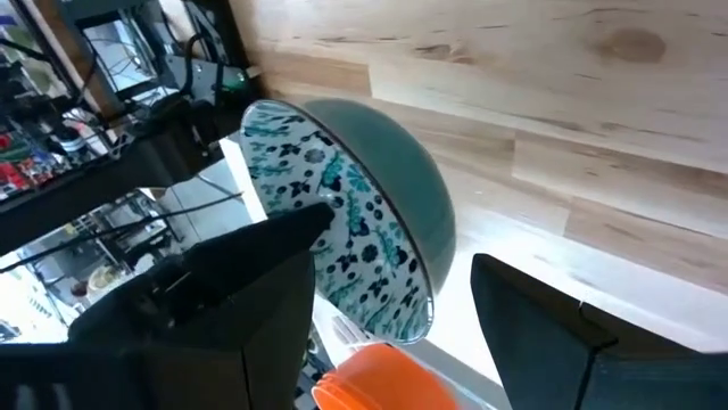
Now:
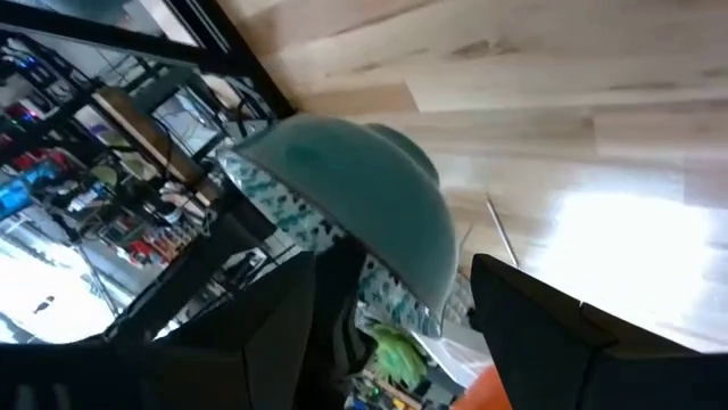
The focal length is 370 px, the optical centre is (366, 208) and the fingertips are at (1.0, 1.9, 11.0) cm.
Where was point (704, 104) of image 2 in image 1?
[598, 151]
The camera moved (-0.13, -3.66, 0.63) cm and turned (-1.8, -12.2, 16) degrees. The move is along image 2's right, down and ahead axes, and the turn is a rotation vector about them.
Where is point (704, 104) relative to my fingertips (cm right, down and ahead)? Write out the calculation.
Same point in image 1: (598, 151)
Lens distortion: small
Corrected for the turn = (598, 151) rotated by (1.8, 12.2, -16) degrees = (695, 42)
Disparity in y = 42 − 104 = -62 px
Pixels from centre = 42 − 208 = -166 px
Depth = (focal length × move down − pixels from centre × move ahead) / disparity = (370 × (-3.66) − (-166) × 0.63) / (-62) = (-1354.2 − (-104.58)) / (-62) = -1249.62 / (-62) = 20.2 cm
Right of the camera ≈ 18.7 cm
Down from the camera ≈ -5.8 cm
Offset = (right, down, depth) − fingertips = (18.7, -5.8, 20.2) − (1.0, 1.9, 11.0) = (17.7, -7.7, 9.2) cm
Between the fingers? no
